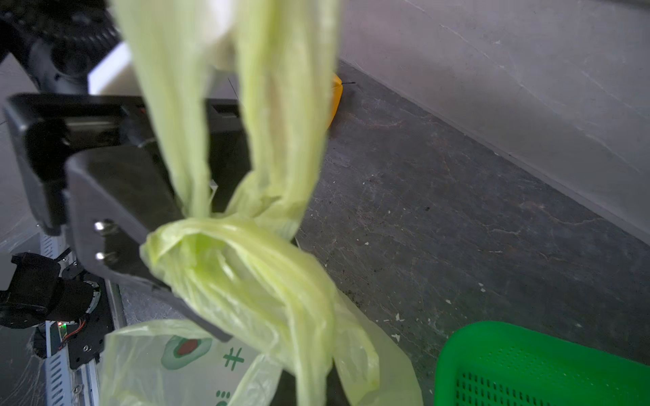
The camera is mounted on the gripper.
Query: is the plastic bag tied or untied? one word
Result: Tied
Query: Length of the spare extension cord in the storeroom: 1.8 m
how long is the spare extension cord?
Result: 1.8 m
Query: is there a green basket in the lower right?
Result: Yes, there is.
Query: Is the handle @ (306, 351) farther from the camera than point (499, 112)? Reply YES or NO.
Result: NO
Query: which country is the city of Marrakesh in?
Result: Marrakesh is in Morocco.
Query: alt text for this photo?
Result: A black robot gripper beside a knotted yellow-green plastic bag on a dark grey surface, with a green basket nearby.
